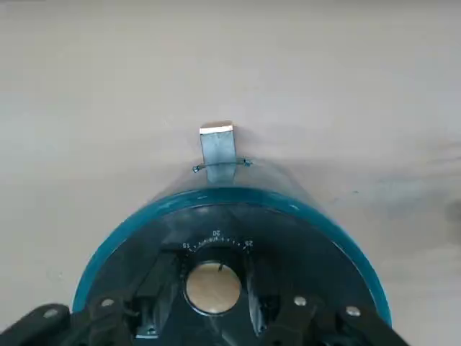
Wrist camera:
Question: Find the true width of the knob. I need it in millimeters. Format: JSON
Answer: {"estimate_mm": 30}

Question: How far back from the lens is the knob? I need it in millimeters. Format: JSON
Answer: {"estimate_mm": 150}

